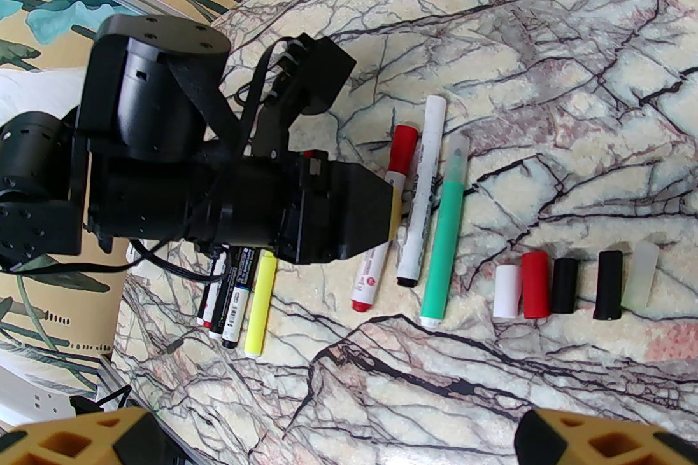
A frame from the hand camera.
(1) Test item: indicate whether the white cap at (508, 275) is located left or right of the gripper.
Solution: right
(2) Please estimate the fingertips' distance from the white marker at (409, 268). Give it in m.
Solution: 0.200
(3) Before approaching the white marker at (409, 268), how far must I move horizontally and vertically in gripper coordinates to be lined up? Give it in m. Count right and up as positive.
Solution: [0.043, -0.087]
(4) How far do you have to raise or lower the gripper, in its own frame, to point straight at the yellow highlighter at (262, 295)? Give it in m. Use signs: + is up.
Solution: -0.173
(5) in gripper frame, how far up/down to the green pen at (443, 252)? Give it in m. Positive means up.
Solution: -0.071
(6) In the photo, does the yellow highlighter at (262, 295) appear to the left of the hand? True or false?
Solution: true
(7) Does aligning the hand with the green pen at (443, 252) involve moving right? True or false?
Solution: true
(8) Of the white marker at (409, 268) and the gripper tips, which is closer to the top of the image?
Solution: the white marker at (409, 268)
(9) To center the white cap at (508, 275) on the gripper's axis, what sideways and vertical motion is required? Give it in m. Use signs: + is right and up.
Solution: [0.094, -0.062]
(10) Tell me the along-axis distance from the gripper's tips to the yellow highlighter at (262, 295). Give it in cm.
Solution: 24.6
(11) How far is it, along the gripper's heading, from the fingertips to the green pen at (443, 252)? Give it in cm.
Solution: 16.9
